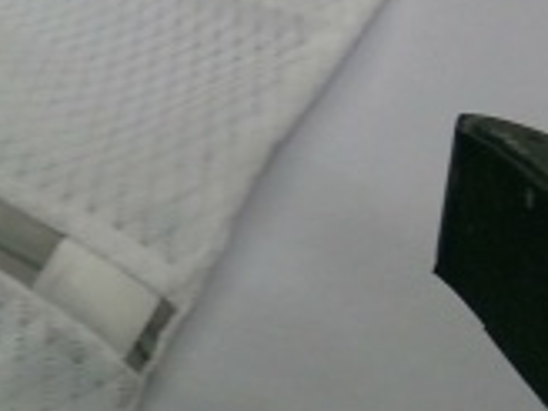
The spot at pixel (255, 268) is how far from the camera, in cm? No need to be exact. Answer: Somewhere near 17 centimeters.
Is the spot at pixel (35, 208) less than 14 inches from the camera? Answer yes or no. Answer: yes
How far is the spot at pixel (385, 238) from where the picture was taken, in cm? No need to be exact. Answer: 18 centimeters, roughly.
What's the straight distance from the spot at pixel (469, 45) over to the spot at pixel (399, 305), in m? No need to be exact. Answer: Somewhere around 0.09 meters.
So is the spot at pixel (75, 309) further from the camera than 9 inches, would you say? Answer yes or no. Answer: no
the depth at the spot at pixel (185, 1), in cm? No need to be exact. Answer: It's roughly 22 centimeters from the lens.
